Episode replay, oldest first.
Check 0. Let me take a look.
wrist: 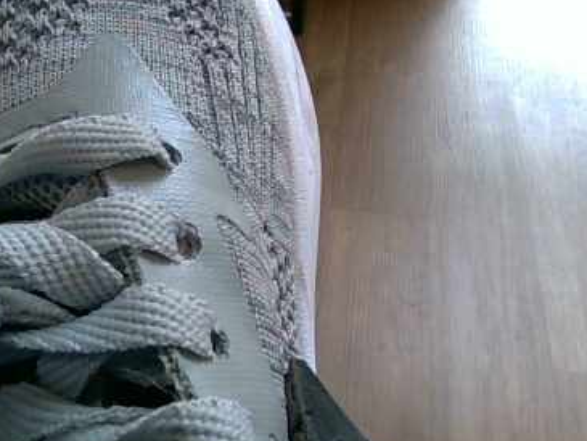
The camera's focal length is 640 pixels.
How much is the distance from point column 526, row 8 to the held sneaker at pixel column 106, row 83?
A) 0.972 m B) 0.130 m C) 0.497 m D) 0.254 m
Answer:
A
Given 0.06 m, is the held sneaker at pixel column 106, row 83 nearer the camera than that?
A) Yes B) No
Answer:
B
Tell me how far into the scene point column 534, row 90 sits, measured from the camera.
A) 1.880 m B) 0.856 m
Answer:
B
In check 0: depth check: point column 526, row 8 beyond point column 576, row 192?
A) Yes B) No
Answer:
A
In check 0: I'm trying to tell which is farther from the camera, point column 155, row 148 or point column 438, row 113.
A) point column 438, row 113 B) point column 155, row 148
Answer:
A
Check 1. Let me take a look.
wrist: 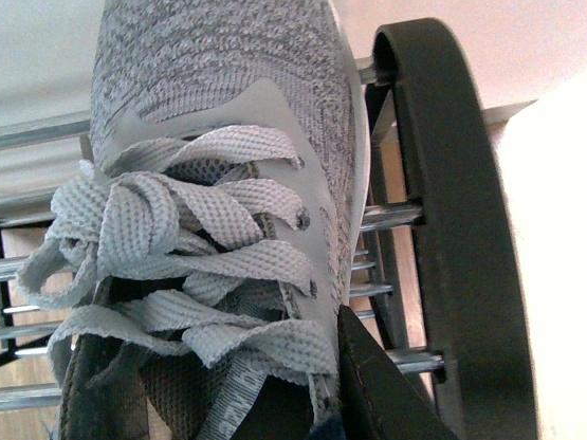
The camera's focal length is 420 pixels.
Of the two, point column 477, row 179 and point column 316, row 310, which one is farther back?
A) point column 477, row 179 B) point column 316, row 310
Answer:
A
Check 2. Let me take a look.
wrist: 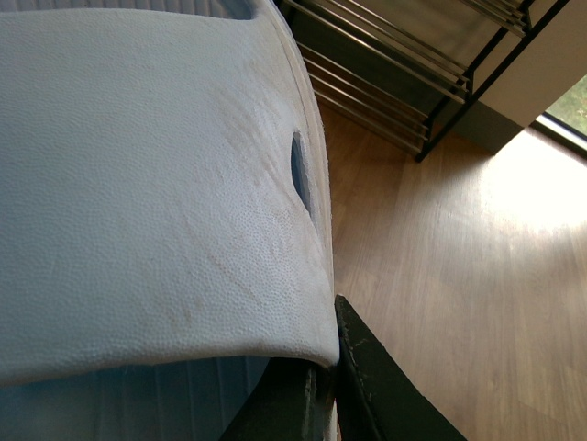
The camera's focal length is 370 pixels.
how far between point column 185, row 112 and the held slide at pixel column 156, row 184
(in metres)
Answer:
0.016 m
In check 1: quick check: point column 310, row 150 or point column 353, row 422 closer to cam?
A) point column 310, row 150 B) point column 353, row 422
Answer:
B
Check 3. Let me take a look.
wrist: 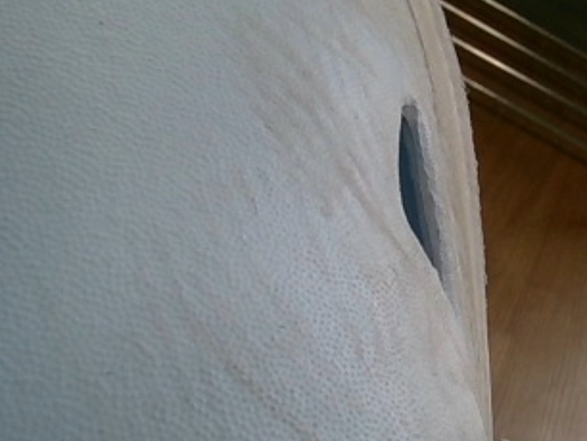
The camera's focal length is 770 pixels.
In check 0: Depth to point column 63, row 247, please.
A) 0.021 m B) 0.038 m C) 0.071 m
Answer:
C
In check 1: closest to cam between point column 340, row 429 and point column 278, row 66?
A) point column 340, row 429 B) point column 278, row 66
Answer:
A
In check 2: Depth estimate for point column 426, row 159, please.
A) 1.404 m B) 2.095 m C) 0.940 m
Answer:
C
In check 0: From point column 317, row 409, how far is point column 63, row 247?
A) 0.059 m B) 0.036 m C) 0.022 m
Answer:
B
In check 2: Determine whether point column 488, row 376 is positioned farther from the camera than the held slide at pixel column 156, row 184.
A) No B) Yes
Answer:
B
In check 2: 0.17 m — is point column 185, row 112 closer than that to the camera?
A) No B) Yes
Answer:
B
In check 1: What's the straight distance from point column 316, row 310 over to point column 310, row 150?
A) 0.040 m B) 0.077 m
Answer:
A
